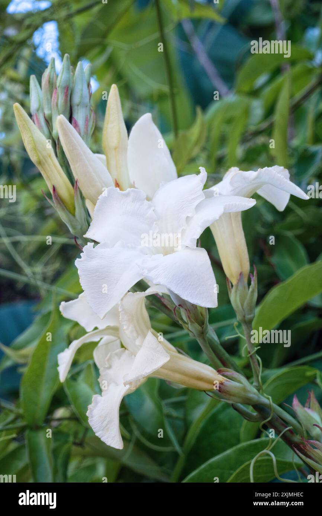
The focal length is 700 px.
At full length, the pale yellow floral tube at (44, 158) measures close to 49 millimeters.
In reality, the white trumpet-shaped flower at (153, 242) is 68 millimeters wide.
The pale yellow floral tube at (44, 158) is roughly 9 millimeters across.
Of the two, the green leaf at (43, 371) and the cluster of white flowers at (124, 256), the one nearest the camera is the cluster of white flowers.
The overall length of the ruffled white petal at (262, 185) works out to 36 millimeters.
